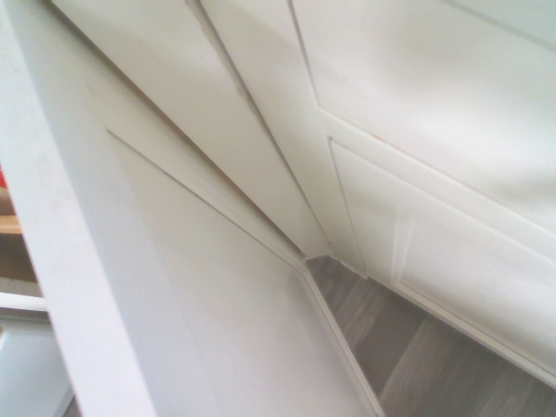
In three-dimensional space, how far apart are point (545, 155) and point (353, 77)?
a) 5.4 centimeters
b) 3.8 centimeters
c) 7.6 centimeters
d) 2.7 centimeters
=> c
which of point (387, 305) and point (545, 155) does the camera see from farther away
a) point (387, 305)
b) point (545, 155)
=> a
What distance is point (354, 148) from the camera at?
a) 58.6 centimeters
b) 29.1 centimeters
=> b
